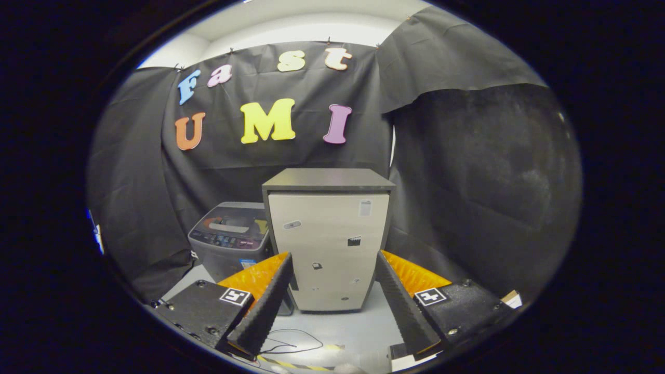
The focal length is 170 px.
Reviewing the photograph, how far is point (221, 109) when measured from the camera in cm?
66.0

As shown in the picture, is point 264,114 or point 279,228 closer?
point 279,228

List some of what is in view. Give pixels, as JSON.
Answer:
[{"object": "square black-and-white tag", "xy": [235, 296]}, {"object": "thin black cable", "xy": [298, 340]}]

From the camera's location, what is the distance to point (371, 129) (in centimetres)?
81.4

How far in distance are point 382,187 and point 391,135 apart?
0.664 meters

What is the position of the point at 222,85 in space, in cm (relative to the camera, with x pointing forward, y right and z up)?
(60.2, -68.2, 71.1)

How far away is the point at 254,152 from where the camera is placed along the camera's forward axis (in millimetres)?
772

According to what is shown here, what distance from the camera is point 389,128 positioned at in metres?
0.813

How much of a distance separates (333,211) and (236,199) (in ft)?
2.555

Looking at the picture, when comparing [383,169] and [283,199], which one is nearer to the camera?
[283,199]

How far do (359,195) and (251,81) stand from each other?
37.11 inches

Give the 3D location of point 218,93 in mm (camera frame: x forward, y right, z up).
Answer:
(617, -697, 651)

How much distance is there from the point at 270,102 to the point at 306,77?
25.3cm

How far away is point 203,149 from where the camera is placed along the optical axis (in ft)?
2.327

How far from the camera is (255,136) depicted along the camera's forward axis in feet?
2.439

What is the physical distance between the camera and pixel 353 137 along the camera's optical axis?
2.729ft

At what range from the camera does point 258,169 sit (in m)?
0.800
